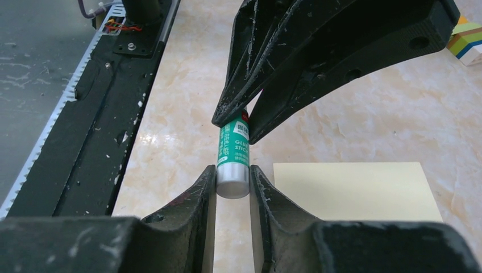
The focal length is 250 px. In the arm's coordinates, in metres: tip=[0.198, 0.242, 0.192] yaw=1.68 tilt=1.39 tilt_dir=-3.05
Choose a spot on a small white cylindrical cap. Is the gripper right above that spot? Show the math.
Small white cylindrical cap: at (233, 170)
Where the gripper would land: (234, 172)
Gap right in the picture: about -0.002 m
Gap up in the picture: about -0.005 m
Picture right, in the arm's axes = (cos(yaw), sin(yaw)) = (cos(1.68), sin(1.68)) = (-0.109, 0.994)
Picture up, in the arm's axes = (-sin(yaw), cos(yaw)) = (-0.994, -0.109)
Move = gap right * picture right + gap up * picture up = -0.002 * (-0.109, 0.994) + (-0.005) * (-0.994, -0.109) = (0.005, -0.001) m
Target = tip + move = (0.198, 0.242) + (0.005, -0.001) = (0.203, 0.241) m
Distance to move = sqrt(0.005^2 + (-0.001)^2) = 0.005 m
Lined up (within 0.02 m)? 0.005 < 0.02, so yes
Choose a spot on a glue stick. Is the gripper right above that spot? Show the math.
Glue stick: at (233, 154)
Where the gripper would land: (234, 172)
Gap right in the picture: about -0.002 m
Gap up in the picture: about 0.005 m
Picture right, in the arm's axes = (cos(yaw), sin(yaw)) = (cos(1.68), sin(1.68)) = (-0.109, 0.994)
Picture up, in the arm's axes = (-sin(yaw), cos(yaw)) = (-0.994, -0.109)
Move = gap right * picture right + gap up * picture up = -0.002 * (-0.109, 0.994) + 0.005 * (-0.994, -0.109) = (-0.005, -0.003) m
Target = tip + move = (0.198, 0.242) + (-0.005, -0.003) = (0.193, 0.239) m
Distance to move = sqrt((-0.005)^2 + (-0.003)^2) = 0.006 m
Lined up (within 0.02 m)? 0.006 < 0.02, so yes
